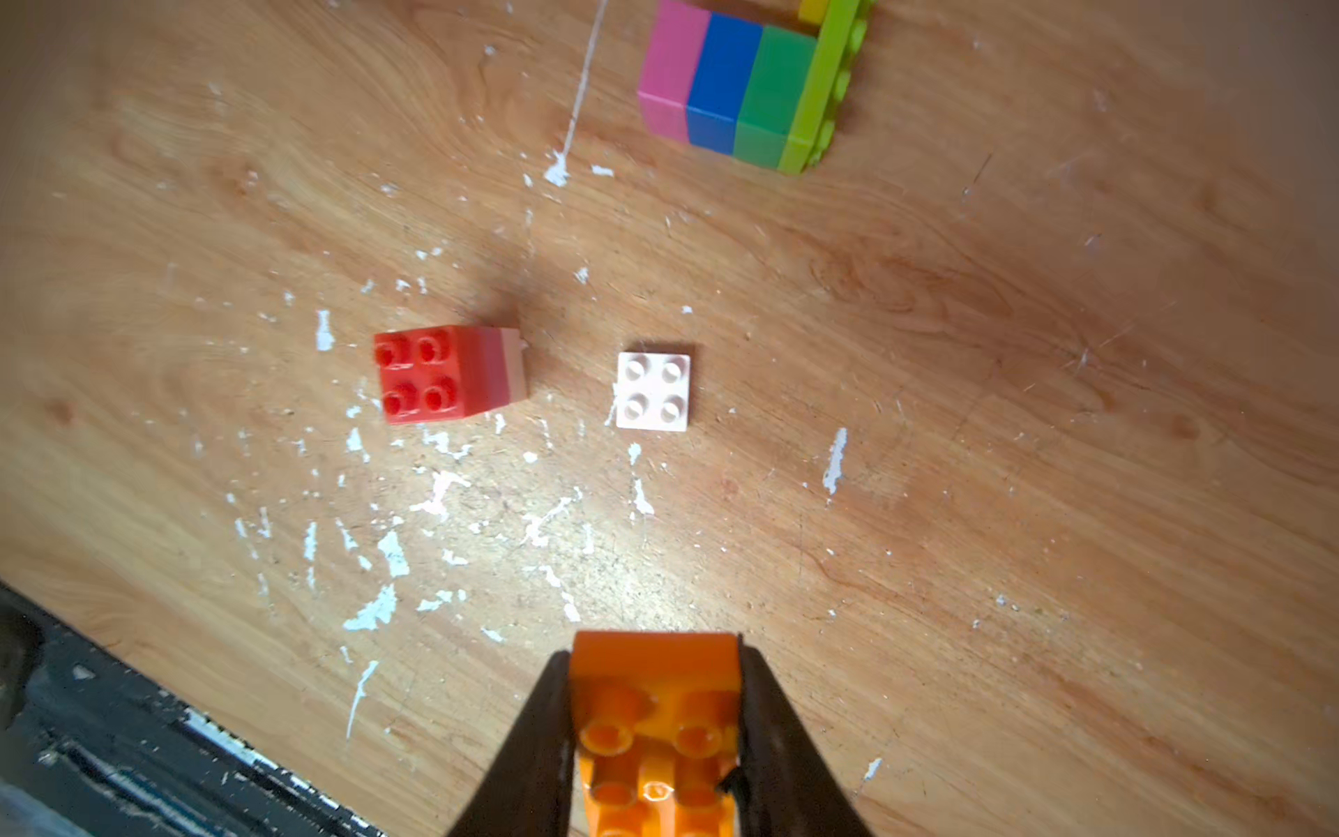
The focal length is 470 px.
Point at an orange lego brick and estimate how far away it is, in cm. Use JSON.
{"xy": [653, 684], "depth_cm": 8.4}
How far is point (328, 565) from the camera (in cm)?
25.1
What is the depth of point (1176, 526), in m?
0.193
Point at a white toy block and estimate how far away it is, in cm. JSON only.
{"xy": [653, 376], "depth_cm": 20.7}
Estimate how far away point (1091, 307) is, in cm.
18.9
